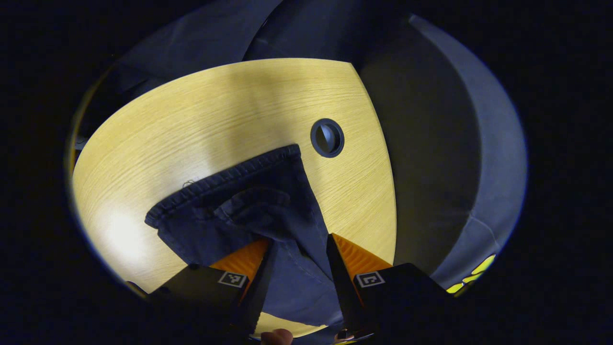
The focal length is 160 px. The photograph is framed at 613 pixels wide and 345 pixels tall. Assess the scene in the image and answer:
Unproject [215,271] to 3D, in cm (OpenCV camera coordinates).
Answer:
(-5.8, 6.9, 6.7)

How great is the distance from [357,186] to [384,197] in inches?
3.98

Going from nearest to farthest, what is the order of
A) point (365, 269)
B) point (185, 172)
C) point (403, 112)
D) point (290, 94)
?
point (365, 269), point (185, 172), point (290, 94), point (403, 112)

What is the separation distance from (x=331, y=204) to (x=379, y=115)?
20.5 cm

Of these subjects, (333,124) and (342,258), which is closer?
(342,258)

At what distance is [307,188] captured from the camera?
0.185m

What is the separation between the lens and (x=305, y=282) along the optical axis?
182 millimetres

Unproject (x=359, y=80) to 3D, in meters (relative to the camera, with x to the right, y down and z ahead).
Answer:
(0.105, -0.208, 0.230)

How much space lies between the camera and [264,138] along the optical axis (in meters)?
0.155

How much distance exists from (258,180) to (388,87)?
0.257 m

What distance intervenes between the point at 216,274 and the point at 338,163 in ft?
0.658

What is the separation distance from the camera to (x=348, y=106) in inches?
8.53

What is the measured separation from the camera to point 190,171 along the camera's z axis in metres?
0.118

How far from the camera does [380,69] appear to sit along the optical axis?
0.177 metres

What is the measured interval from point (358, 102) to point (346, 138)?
3.48 inches

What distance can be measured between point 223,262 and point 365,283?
9.9cm

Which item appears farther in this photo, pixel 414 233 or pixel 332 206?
pixel 414 233

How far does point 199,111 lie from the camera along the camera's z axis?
0.114m

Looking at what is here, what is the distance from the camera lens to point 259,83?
14.3 centimetres

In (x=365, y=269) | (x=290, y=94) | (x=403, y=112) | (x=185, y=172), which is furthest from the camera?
(x=403, y=112)

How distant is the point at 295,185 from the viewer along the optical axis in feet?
0.576

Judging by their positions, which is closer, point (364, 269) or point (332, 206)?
point (364, 269)

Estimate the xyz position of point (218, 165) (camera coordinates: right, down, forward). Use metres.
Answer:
(-0.085, -0.011, 0.133)
